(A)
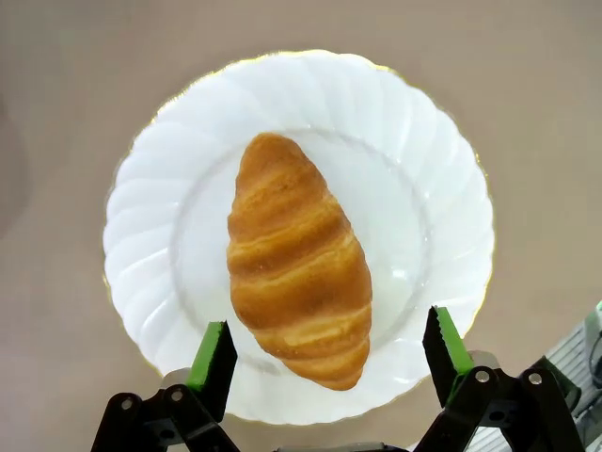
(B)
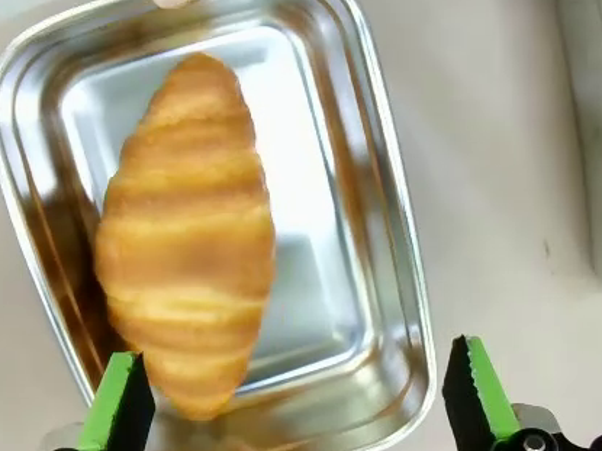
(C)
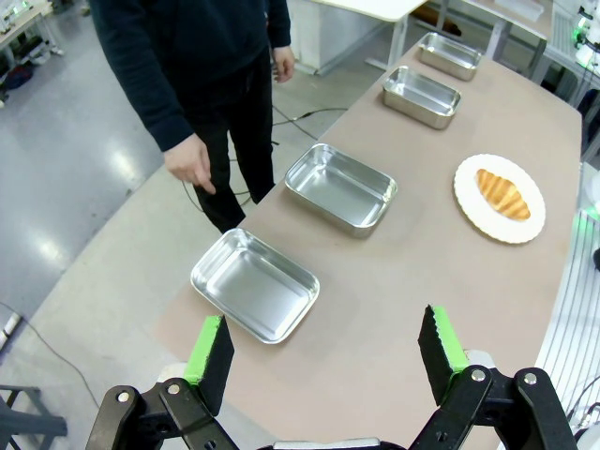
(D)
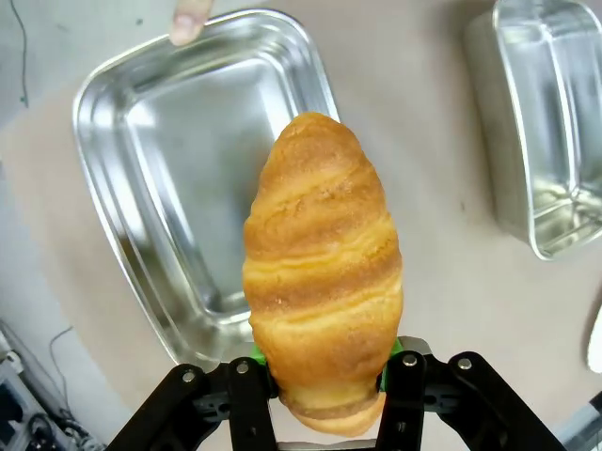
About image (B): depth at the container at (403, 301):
7.6in
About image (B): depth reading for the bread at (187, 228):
6.9in
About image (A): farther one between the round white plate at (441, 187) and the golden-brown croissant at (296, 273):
the round white plate
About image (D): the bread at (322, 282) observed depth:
4.0in
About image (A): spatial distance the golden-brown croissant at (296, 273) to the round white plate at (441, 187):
3.7in
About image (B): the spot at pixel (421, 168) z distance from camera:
9.1in
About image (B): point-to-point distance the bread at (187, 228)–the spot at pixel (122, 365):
2.4in
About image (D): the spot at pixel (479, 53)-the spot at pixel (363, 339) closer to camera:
the spot at pixel (363, 339)
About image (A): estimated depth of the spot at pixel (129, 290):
6.8in
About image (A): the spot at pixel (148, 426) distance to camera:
3.3in
